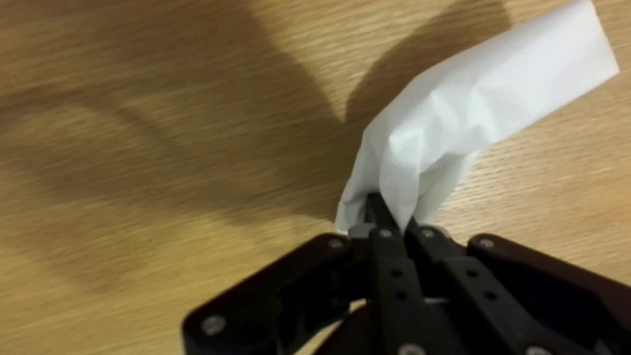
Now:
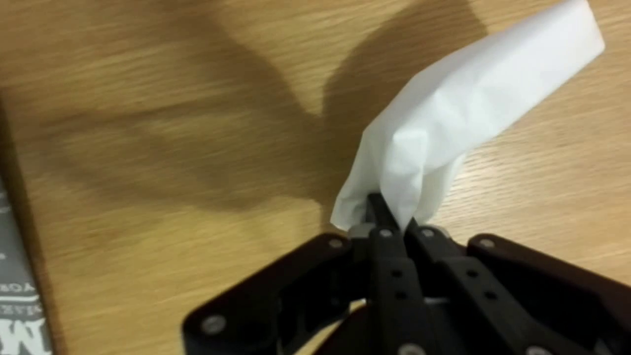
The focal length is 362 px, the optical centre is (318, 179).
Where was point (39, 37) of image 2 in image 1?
out of view
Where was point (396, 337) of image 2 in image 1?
on the gripper
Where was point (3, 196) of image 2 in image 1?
out of view
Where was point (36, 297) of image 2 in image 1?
out of view
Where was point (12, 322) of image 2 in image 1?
out of view
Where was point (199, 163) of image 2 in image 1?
[34, 174]
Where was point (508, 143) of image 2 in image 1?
hidden
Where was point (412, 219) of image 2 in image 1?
on the gripper
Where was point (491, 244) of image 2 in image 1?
on the gripper
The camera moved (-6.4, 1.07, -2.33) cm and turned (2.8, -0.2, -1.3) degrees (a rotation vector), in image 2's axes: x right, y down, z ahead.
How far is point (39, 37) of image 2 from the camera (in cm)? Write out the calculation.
Same point in image 1: out of view, so can't triangulate
Depth ≈ 16.0 cm
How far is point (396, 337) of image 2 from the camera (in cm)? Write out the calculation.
Same point in image 1: it moves with the camera, so can't triangulate
Depth ≈ 7.3 cm
